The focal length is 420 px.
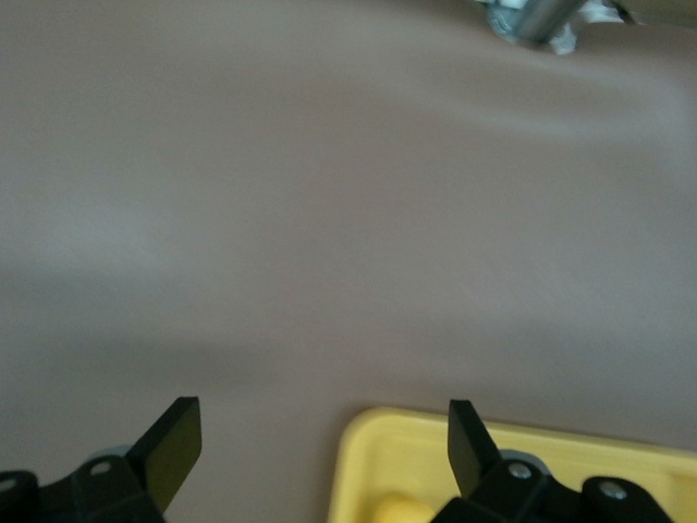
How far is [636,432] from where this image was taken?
37.1 cm

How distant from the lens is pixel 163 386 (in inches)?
14.03

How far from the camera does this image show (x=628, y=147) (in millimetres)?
388

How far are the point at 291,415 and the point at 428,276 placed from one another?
0.552ft

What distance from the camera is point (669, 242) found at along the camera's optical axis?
383 mm

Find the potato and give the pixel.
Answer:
[399,510]

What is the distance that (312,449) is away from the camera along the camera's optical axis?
0.357 meters

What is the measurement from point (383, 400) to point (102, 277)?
264 mm

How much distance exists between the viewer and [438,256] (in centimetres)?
37.3

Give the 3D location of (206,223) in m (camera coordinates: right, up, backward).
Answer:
(-0.127, 0.037, -0.368)

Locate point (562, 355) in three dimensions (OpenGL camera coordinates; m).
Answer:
(0.187, -0.080, -0.373)

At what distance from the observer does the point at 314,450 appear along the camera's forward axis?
1.170 ft

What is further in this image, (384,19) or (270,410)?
(384,19)

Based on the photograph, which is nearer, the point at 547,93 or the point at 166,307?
the point at 166,307

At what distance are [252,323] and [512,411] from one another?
0.786 feet

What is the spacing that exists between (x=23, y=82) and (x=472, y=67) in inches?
15.88

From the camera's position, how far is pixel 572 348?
0.374 metres

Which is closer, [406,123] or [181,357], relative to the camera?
[181,357]
